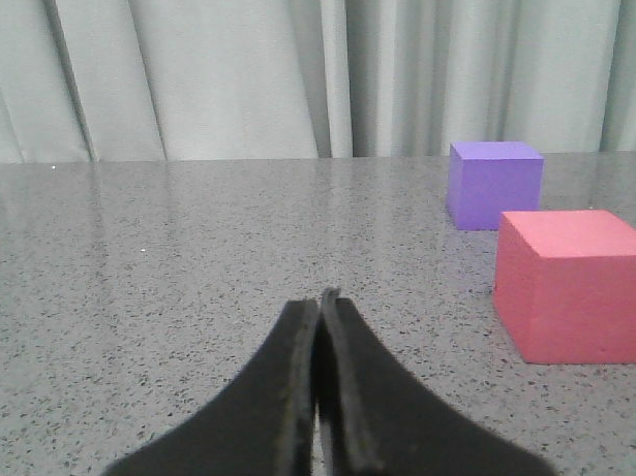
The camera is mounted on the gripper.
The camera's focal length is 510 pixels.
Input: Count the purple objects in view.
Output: There is one purple object.
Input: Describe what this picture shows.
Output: A pinkish-red block and a purple block sit on the right of a speckled grey surface, with white curtain-like folds behind and a dark, blurry pointed shape in the foreground.
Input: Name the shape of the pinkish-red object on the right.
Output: It is shaped like a cube or block.
Input: distance from camera to the pinkish-red cube at (x=574, y=285), in cm? Number only.
Output: 23.9
Input: In three-dimensional space, how far apart are the purple cube at (x=494, y=183) and the pinkish-red cube at (x=574, y=285), in cm? Number only.
Output: 17.3
Input: Distance of the purple cube at (x=494, y=183) from the lens, in cm? Number only.
Output: 39.7
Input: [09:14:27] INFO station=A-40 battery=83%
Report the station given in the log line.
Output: The station is A-40.
